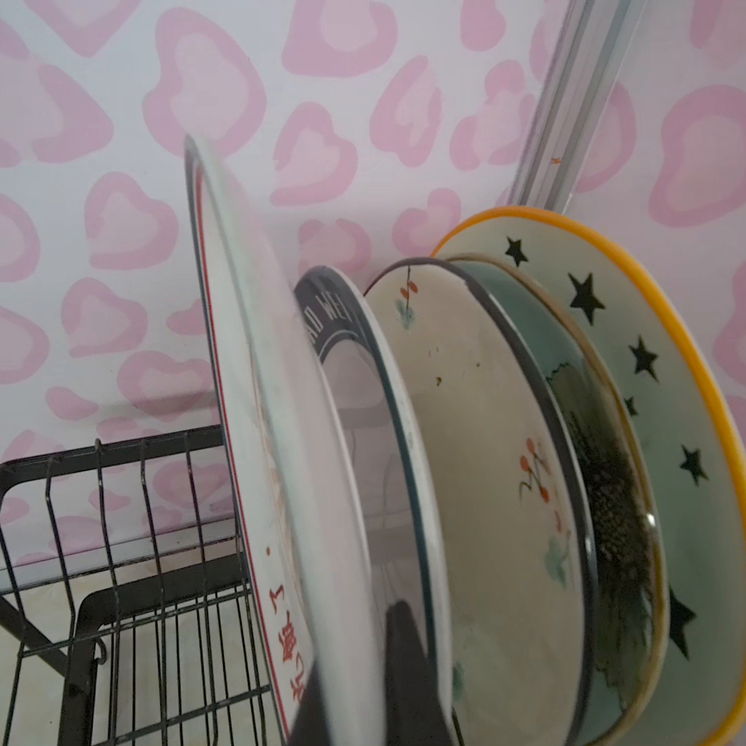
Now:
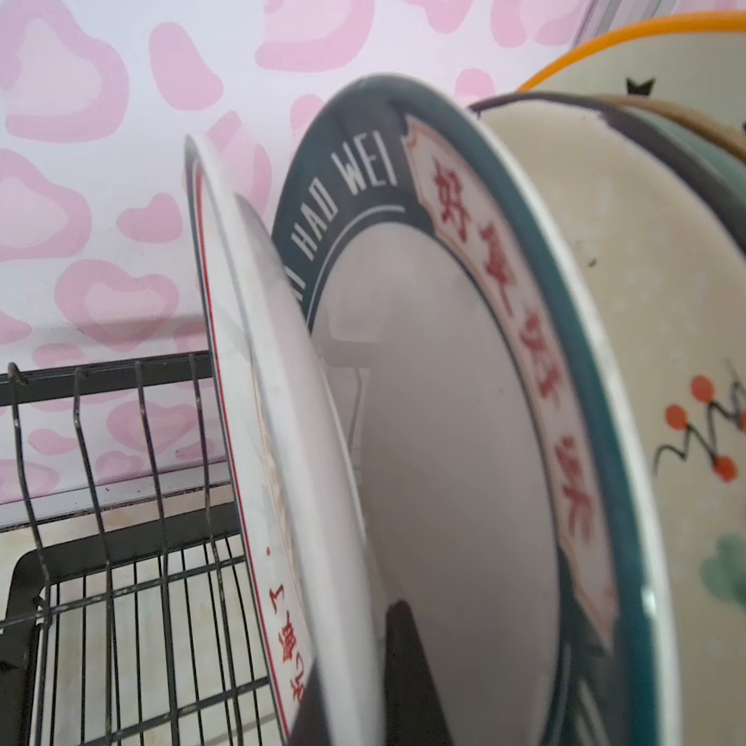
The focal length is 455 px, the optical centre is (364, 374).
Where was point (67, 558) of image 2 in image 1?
[121, 599]
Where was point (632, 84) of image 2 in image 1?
[510, 240]
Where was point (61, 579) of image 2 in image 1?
[123, 616]
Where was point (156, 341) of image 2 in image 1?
[195, 411]
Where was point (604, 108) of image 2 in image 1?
[468, 279]
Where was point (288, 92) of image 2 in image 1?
[297, 219]
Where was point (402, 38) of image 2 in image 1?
[381, 174]
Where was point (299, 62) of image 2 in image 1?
[303, 198]
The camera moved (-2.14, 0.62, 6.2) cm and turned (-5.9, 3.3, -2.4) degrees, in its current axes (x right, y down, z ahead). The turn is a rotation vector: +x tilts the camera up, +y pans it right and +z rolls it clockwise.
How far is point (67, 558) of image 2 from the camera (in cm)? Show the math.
In image 1: (121, 599)
Lens distortion: small, but non-square pixels can throw off triangulation
Depth by eye ≈ 32.9 cm
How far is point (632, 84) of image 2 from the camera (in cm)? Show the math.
In image 1: (510, 240)
Lens distortion: small, but non-square pixels can throw off triangulation
Depth by eye ≈ 12.6 cm
